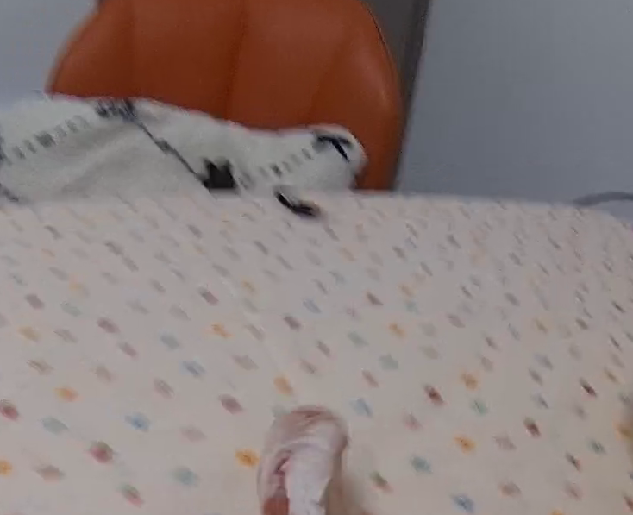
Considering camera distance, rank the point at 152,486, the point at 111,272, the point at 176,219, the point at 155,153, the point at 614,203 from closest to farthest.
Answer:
1. the point at 152,486
2. the point at 111,272
3. the point at 176,219
4. the point at 155,153
5. the point at 614,203

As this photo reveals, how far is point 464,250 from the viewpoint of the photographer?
1.426ft

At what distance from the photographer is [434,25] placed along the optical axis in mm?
1721

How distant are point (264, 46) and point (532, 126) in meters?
0.740

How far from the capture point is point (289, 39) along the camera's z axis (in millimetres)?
872

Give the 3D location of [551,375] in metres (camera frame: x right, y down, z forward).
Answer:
(0.119, 0.056, 0.305)

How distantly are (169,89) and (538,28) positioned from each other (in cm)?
88.5

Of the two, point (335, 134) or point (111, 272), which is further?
point (335, 134)

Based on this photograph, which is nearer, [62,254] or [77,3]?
[62,254]

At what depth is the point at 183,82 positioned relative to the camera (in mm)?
876

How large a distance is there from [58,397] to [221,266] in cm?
14.1

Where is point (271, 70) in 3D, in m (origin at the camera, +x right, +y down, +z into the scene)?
(-0.062, -0.267, 0.882)

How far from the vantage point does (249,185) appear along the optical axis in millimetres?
791

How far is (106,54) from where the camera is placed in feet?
2.697

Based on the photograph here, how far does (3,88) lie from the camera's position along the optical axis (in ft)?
4.682

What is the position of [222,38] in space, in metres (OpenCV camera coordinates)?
(-0.130, -0.319, 0.882)

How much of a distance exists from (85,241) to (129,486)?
20.2cm

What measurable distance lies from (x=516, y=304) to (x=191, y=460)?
23.0 centimetres

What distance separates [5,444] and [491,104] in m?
1.474

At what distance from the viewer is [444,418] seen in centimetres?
26.0

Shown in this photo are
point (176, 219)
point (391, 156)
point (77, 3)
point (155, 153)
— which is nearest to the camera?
point (176, 219)

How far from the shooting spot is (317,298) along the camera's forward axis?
1.117ft

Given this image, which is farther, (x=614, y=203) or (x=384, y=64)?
(x=614, y=203)
